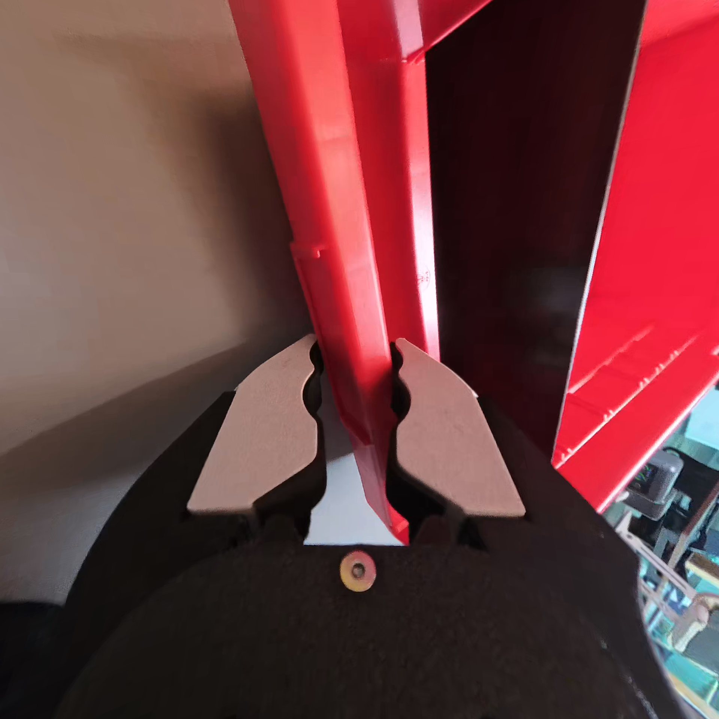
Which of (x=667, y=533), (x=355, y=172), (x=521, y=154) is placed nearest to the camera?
(x=355, y=172)

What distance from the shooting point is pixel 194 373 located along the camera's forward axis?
127mm

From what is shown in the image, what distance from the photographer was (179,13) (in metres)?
0.092

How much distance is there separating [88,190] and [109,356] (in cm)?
5.4

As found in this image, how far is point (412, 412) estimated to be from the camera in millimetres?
87

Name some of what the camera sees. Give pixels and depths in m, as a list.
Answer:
- bin [350,233]: 0.087 m
- wall [117,194]: 0.098 m
- brass-coloured washer [358,571]: 0.052 m

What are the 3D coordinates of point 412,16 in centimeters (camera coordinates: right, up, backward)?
(1.6, 10.5, -9.3)

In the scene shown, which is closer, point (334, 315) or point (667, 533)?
point (334, 315)

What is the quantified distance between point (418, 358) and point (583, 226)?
7.1 centimetres

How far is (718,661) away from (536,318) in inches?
40.59

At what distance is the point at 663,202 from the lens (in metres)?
0.224

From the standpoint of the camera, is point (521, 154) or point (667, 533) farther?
point (667, 533)

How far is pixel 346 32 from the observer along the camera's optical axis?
94 millimetres

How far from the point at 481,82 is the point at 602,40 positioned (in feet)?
0.126

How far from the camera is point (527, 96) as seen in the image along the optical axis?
10.4cm

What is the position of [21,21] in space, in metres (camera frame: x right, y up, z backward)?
(-0.088, 0.088, -0.078)

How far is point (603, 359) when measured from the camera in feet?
0.728

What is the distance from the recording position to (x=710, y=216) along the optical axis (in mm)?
208
